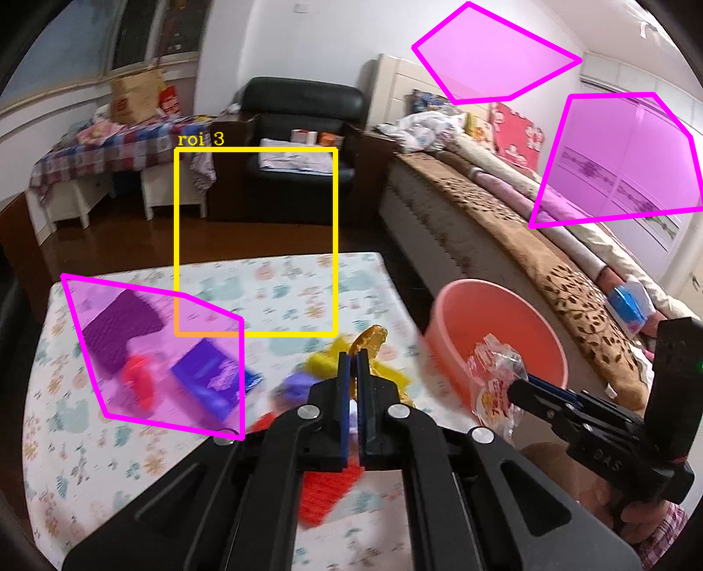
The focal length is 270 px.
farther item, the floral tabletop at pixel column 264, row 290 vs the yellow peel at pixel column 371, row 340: The floral tabletop.
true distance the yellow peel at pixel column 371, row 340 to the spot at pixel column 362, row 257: 285 millimetres.
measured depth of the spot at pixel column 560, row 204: 748 millimetres.
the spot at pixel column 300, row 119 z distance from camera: 1394 millimetres.
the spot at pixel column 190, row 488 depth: 45 millimetres.
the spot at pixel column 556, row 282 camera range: 535 millimetres.
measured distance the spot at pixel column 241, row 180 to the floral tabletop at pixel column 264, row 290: 1056 millimetres.
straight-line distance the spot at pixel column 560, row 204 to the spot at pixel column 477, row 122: 1337 millimetres.
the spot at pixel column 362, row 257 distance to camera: 406 millimetres.
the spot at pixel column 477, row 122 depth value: 1637 millimetres.
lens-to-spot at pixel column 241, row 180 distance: 1139 millimetres.
